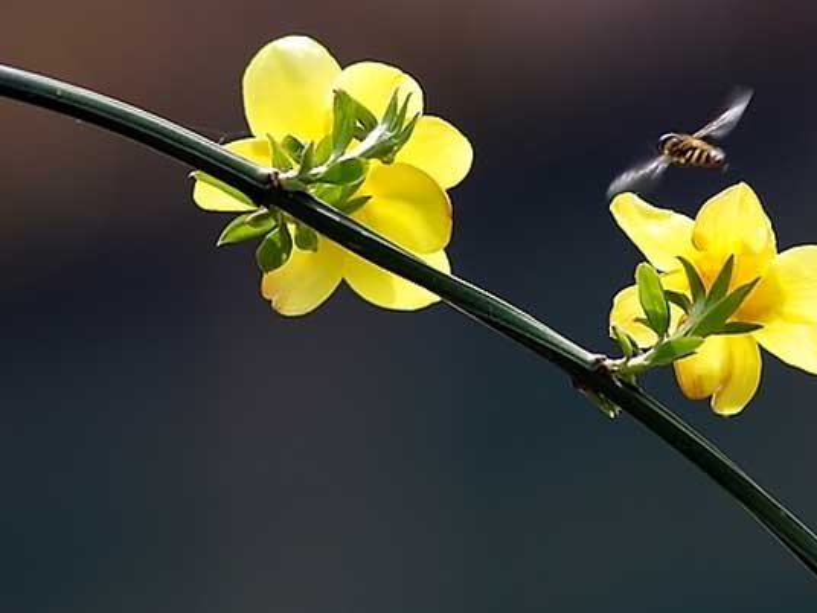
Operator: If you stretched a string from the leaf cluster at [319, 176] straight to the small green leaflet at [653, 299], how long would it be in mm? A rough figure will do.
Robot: 46 millimeters.
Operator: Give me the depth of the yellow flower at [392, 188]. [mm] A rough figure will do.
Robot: 253 millimeters.
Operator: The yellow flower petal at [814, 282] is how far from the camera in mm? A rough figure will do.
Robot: 257 millimeters.
